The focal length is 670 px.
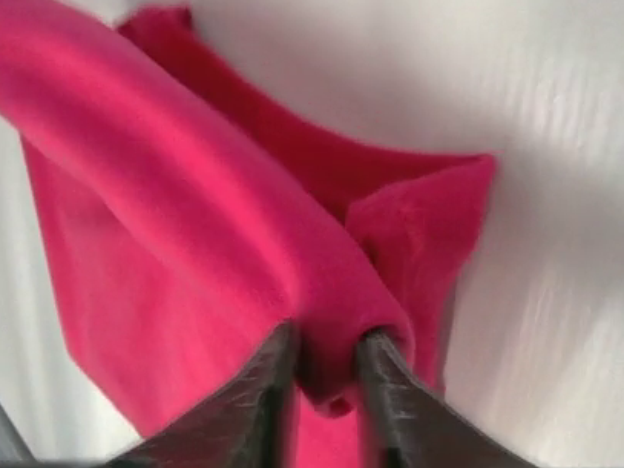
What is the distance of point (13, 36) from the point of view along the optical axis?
22.7 centimetres

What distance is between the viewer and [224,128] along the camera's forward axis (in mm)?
185

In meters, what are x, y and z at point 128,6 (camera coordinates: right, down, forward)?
(-0.085, -0.105, 0.314)

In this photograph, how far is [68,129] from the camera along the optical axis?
8.12 inches

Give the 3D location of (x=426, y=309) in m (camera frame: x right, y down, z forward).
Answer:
(0.030, 0.020, 0.174)

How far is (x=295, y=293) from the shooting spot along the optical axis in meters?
0.146

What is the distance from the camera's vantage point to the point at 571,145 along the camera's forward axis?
15.0cm

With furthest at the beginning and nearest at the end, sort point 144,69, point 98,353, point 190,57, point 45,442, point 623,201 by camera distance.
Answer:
1. point 45,442
2. point 98,353
3. point 190,57
4. point 144,69
5. point 623,201

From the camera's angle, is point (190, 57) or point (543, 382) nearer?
point (543, 382)

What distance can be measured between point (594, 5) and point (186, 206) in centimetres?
10.9

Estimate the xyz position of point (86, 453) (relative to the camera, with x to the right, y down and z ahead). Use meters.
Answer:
(-0.177, 0.173, 0.528)

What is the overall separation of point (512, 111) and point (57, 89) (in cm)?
14.2

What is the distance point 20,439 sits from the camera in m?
0.733

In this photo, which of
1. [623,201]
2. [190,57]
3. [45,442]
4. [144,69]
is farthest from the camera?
[45,442]

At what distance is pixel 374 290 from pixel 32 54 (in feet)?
0.487

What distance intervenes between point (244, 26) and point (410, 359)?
0.149 m

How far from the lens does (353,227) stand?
16.5 cm

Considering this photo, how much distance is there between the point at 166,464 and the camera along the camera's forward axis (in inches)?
2.88

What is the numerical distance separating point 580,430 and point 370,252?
0.228ft

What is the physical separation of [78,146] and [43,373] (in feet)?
1.459

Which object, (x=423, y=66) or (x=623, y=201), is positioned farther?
(x=423, y=66)

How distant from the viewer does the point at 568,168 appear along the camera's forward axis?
15.2cm

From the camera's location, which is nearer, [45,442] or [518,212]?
[518,212]
